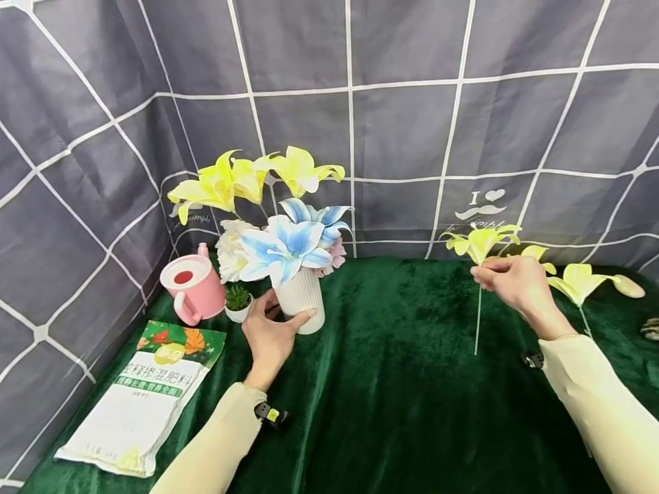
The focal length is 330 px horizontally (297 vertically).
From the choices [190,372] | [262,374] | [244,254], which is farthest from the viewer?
[190,372]

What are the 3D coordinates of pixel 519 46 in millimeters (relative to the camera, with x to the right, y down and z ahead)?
(243, -286, 421)

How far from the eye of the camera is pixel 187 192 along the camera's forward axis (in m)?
0.422

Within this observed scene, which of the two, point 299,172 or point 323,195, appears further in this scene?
point 323,195

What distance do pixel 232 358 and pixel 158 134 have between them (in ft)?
1.554

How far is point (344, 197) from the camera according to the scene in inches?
24.50

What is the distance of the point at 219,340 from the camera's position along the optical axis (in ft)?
1.966

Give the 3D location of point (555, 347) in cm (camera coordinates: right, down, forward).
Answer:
(27.3, 13.4, 39.8)

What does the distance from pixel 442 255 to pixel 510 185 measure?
0.215 metres

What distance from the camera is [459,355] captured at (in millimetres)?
561

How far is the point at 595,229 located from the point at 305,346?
22.66 inches

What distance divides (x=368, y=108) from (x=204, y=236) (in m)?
0.502

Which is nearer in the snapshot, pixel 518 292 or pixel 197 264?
pixel 518 292

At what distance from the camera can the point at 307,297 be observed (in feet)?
1.726

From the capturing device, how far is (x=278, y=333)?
50.4cm

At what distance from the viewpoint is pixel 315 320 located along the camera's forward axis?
0.594 m

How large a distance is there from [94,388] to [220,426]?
29.9 cm

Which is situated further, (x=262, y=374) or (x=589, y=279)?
(x=589, y=279)

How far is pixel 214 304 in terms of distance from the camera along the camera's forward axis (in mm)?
649

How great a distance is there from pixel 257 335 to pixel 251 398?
0.097 meters

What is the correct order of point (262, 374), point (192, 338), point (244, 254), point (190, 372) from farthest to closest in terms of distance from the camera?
point (192, 338) > point (190, 372) > point (262, 374) > point (244, 254)

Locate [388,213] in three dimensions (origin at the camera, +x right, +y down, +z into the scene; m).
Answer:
(0.112, -0.071, 0.624)

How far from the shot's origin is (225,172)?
0.411 metres
